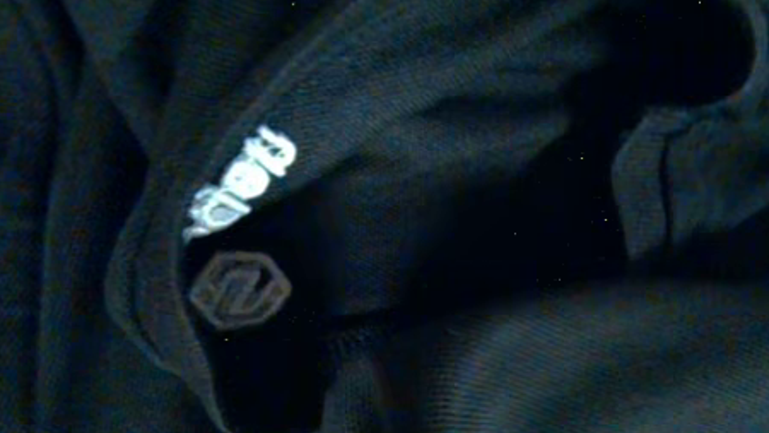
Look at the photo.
<question>To get to the hexagonal badge at x=243, y=290, does the neck label at x=238, y=182 need to travel up or down in the frame?</question>
<answer>Down</answer>
<question>Is the hexagonal badge at x=243, y=290 too wide relative to a 4 cm gripper opening? Answer yes or no.</question>
<answer>No</answer>
